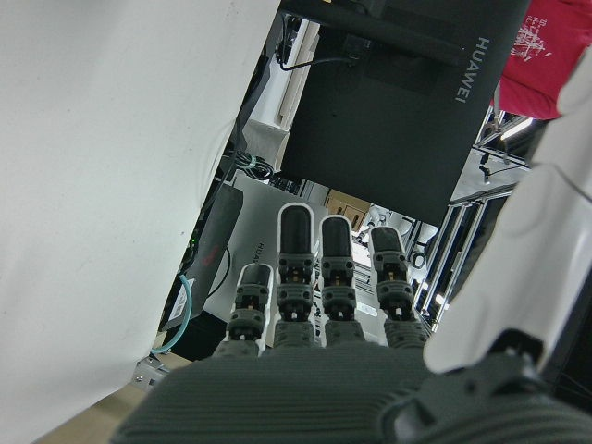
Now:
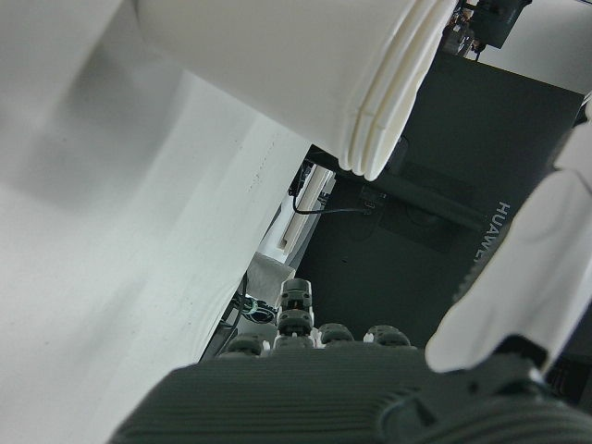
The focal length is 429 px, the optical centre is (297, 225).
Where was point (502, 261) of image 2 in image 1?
on the gripper
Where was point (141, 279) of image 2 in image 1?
[138, 80]
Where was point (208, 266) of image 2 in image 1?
[199, 92]
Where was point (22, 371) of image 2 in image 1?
[54, 130]
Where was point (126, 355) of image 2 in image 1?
[137, 156]
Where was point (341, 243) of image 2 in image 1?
[330, 98]
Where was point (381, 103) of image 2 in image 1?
out of view
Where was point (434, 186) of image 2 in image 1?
[415, 28]
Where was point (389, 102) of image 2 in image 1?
out of view
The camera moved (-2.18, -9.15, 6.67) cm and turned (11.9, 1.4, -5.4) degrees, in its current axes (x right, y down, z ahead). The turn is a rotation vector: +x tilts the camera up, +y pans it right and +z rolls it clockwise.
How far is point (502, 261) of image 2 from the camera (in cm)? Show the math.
Same point in image 1: it moves with the camera, so can't triangulate
Depth: about 8.0 cm
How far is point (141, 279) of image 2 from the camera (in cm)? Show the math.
Same point in image 1: (138, 80)
Lens distortion: small
With the camera's turn undone = (138, 80) rotated by (-11.9, -1.4, 5.4) degrees = (144, 159)
Parallax in y = 159 - 279 = -120 px
Pixels from centre = 159 - 225 = -66 px
Depth = (focal length * move down - pixels from centre * move ahead) / parallax = (429 * (-9.15) - (-66) * 6.67) / (-120) = (-3925.35 - (-440.22)) / (-120) = -3485.13 / (-120) = 29.0 cm
